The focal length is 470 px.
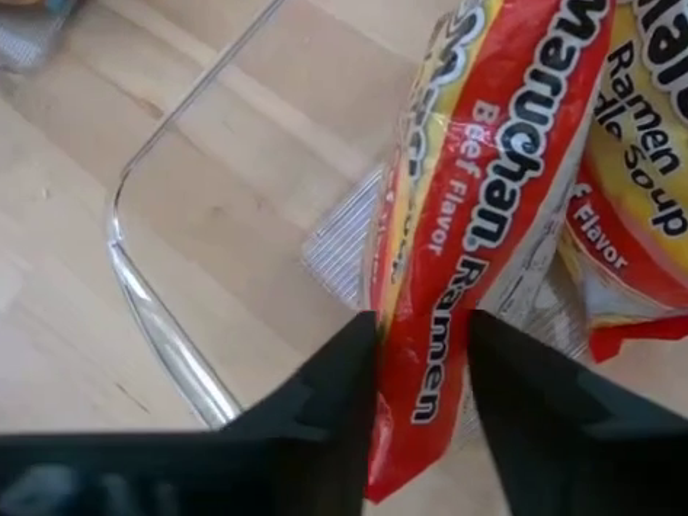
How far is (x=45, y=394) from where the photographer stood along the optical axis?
0.267 m

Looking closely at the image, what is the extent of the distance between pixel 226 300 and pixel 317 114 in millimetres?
102

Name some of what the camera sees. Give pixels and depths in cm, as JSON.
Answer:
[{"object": "red Beef packet", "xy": [460, 214], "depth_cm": 9.0}]

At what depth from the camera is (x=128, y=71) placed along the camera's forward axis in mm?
270

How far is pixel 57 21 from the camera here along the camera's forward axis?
284mm

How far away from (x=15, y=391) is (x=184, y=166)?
0.158m

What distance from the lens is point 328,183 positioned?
0.228 metres

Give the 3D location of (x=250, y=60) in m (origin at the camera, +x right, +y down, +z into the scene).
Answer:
(-0.047, -0.102, 0.247)

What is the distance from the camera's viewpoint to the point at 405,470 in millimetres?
106

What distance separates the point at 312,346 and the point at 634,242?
5.68 inches

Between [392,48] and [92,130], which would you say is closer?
[392,48]

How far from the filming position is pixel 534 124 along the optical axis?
0.288 feet

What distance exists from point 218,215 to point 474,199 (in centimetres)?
17.9

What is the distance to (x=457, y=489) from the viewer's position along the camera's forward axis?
0.198 metres

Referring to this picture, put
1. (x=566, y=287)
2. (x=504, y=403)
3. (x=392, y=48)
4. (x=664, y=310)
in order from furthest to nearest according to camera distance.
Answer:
(x=392, y=48)
(x=566, y=287)
(x=664, y=310)
(x=504, y=403)

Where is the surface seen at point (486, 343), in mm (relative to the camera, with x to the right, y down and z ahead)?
(27, 16, 90)

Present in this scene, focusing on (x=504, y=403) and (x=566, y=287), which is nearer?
(x=504, y=403)

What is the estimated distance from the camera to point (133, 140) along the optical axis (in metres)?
0.265
